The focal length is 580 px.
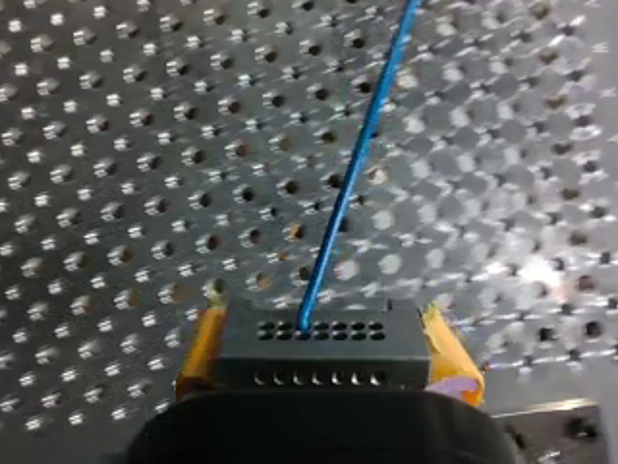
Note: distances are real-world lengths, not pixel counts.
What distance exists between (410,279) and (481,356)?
45mm

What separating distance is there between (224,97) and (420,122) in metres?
0.087

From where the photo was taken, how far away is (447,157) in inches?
10.06

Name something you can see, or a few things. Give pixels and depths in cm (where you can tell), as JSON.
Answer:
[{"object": "blue cable", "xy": [354, 174]}, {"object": "worktop", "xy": [43, 145], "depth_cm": 26.5}, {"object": "black connector", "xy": [323, 358], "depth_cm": 10.5}]

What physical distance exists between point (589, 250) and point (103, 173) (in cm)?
21.7

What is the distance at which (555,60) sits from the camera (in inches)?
10.04

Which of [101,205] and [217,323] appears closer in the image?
[217,323]

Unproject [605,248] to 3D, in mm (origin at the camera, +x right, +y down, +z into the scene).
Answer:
(128, 7, 251)

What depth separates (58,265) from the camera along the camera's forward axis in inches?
10.34

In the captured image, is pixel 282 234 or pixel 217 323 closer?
pixel 217 323

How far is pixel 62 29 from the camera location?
0.872ft

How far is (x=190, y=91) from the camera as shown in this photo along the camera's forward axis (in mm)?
262

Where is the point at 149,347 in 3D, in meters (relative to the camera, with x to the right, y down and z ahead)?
(-0.071, 0.051, 0.259)

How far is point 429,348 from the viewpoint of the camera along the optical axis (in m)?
0.110

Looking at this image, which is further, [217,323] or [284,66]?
[284,66]

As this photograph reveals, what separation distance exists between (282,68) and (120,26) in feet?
0.248

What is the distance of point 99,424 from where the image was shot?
0.260 meters

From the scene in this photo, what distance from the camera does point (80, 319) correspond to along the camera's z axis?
26.1 centimetres
